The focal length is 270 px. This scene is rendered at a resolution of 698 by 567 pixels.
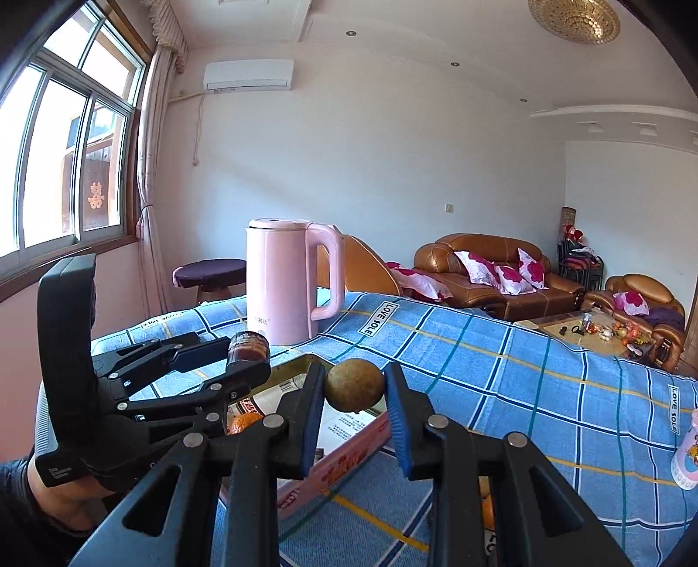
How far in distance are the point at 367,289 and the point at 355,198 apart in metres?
1.466

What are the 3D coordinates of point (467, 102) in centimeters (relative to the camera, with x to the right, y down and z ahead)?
(134.7, -232.6, 230.1)

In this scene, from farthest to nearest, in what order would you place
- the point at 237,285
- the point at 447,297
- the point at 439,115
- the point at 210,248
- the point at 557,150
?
the point at 557,150, the point at 439,115, the point at 210,248, the point at 237,285, the point at 447,297

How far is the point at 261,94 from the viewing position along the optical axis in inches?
69.59

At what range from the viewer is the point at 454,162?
98.46 inches

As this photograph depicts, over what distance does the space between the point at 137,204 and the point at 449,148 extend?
3.022m

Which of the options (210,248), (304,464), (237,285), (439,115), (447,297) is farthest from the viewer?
(439,115)

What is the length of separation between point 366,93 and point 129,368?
280.6cm

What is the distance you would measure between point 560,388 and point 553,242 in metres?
4.239

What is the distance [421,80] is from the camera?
2.094 metres

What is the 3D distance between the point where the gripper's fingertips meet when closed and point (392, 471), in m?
0.168

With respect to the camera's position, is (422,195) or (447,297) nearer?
(447,297)

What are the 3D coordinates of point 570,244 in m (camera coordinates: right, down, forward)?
(3.080, -0.784, 2.800)

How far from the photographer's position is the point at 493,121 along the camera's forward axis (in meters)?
2.461

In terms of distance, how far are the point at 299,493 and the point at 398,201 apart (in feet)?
8.560

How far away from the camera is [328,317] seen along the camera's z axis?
47.1cm

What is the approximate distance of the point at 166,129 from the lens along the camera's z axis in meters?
1.581

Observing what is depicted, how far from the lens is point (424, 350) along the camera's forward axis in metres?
0.424

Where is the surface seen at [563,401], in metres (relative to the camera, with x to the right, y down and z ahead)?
(0.304, 0.146, 0.276)

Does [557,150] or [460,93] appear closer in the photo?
[460,93]

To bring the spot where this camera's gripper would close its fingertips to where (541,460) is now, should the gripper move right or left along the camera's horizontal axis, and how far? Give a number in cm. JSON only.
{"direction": "right", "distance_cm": 5.0}

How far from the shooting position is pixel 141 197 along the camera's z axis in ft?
4.704

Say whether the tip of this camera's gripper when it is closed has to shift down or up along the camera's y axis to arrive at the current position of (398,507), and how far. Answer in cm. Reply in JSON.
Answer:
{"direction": "down", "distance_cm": 14.6}

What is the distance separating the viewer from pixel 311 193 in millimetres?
2228

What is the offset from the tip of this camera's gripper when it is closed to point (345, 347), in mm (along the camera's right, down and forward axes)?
(-14, 45, 329)

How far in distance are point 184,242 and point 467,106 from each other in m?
3.353

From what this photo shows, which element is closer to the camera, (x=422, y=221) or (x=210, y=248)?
(x=210, y=248)
